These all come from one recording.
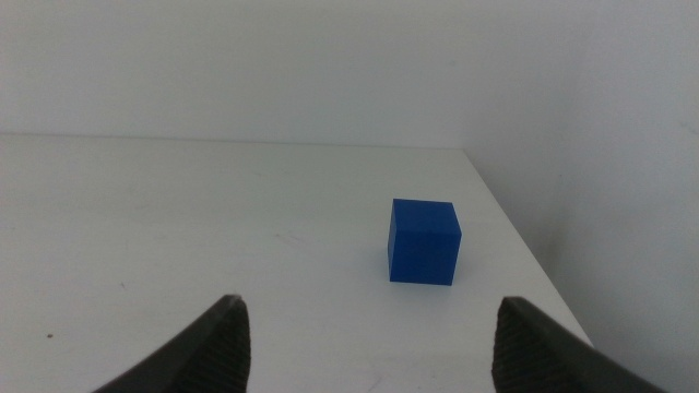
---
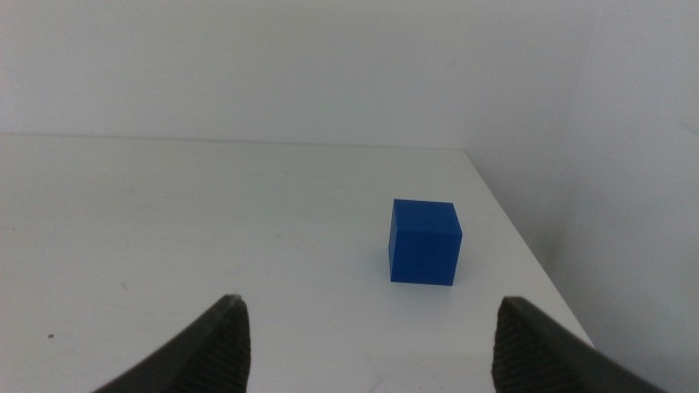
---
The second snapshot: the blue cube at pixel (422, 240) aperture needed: 5 cm.
